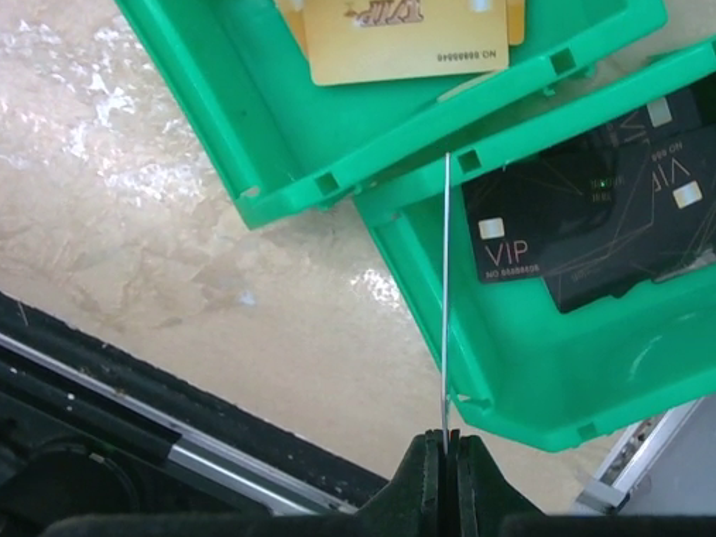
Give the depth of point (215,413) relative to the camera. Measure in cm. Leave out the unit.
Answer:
35.6
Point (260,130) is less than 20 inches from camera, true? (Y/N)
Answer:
Y.
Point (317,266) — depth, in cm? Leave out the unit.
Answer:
31.7
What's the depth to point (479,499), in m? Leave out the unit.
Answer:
0.086
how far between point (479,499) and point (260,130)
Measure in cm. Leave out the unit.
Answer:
22.2
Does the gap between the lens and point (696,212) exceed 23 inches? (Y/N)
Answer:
N.
